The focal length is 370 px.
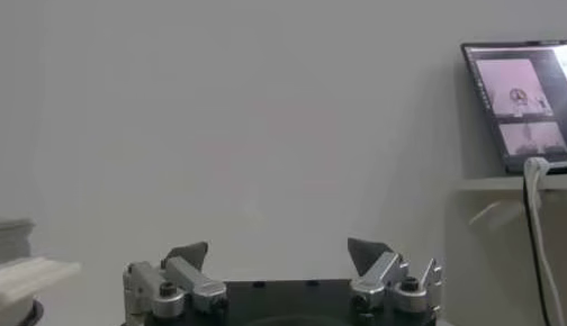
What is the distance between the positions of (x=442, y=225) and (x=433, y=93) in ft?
0.791

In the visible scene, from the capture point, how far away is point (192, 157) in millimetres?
618

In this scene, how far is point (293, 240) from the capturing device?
2.087 feet

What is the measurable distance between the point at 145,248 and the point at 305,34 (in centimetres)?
45.6

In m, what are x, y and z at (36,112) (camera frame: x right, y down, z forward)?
(-0.403, -0.082, 0.586)

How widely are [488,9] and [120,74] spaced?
688mm

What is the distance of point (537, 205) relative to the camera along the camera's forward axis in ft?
1.583

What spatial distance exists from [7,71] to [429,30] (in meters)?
0.733

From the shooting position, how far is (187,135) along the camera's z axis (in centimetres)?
61.8

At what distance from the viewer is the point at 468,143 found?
0.699 metres

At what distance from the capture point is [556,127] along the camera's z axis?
648 mm

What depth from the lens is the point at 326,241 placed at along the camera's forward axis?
64.5 cm

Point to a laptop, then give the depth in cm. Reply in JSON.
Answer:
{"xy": [548, 101], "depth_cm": 66.8}

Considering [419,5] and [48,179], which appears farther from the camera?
[419,5]

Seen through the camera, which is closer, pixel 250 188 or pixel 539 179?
pixel 539 179

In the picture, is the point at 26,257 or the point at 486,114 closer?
the point at 26,257

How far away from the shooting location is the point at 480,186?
0.598 m

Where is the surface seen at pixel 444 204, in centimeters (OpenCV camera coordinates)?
(29.4, 7.5, 68.5)
